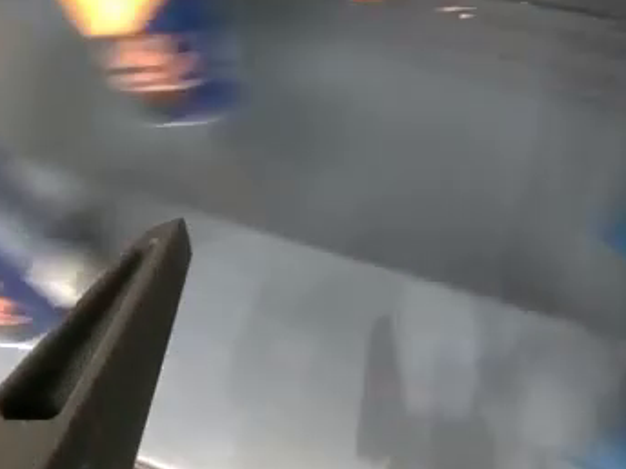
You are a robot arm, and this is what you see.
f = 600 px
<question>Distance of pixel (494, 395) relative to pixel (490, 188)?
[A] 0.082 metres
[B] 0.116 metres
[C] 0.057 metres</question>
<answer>[B]</answer>
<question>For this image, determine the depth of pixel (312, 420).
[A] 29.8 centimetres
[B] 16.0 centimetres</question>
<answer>[A]</answer>
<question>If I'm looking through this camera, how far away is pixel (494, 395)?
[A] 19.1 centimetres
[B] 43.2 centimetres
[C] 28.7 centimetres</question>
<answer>[C]</answer>
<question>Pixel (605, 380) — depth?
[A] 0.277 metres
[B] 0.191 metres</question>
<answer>[A]</answer>
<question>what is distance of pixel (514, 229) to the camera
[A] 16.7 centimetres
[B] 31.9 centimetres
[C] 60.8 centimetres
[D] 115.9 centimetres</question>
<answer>[B]</answer>
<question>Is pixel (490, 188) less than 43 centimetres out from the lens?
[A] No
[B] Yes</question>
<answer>[B]</answer>
